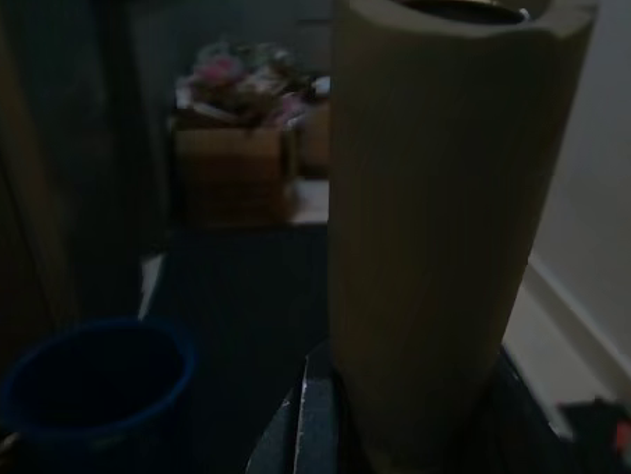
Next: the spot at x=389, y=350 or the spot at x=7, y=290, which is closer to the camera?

spot at x=389, y=350

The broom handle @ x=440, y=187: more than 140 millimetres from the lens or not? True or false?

False

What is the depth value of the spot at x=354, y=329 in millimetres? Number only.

69

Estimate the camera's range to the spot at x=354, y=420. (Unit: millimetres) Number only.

79

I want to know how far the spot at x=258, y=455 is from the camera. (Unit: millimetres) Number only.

72

